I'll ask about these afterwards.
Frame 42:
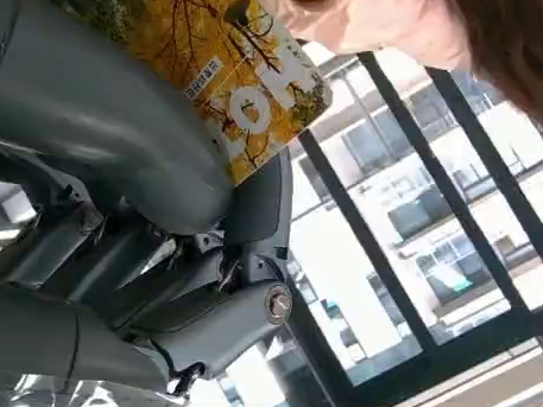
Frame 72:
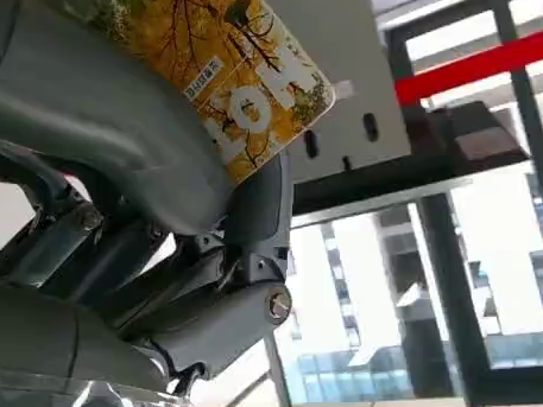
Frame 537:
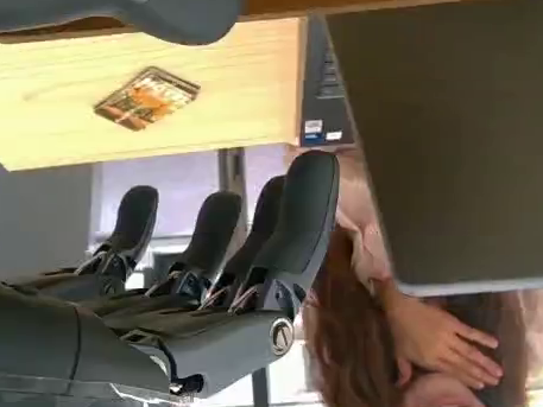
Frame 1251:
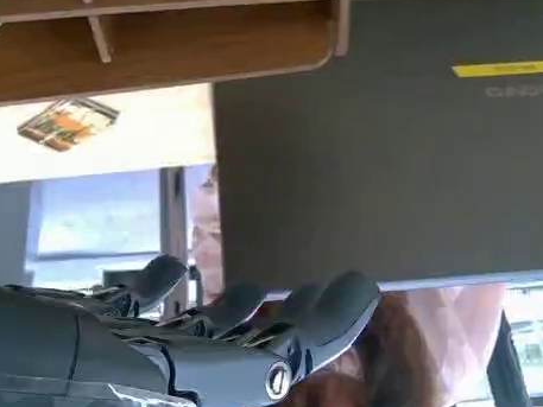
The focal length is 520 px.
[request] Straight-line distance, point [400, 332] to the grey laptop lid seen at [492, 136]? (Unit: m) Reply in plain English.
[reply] Going straight from point [400, 332] to the grey laptop lid seen at [492, 136] covers 0.48 m.
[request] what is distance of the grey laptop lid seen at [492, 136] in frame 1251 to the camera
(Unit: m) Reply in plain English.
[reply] The camera sees the grey laptop lid seen at [492, 136] in frame 1251 at a depth of 0.26 m.
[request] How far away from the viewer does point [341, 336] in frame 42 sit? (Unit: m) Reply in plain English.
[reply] Point [341, 336] in frame 42 lies at roughly 3.43 m from the camera.
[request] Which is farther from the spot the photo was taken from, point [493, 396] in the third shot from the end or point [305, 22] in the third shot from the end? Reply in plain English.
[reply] Between point [493, 396] in the third shot from the end and point [305, 22] in the third shot from the end, the object deeper in the scene is point [493, 396] in the third shot from the end.
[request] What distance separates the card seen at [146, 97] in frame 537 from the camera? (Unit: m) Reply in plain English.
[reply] From the look of it, the card seen at [146, 97] in frame 537 is 0.46 m from the camera.
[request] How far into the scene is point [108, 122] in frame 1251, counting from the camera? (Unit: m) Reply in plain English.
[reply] The range from the camera to point [108, 122] in frame 1251 is 0.50 m.
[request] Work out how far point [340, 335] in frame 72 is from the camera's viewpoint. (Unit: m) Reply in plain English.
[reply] Measured from the camera, point [340, 335] in frame 72 is 3.68 m away.
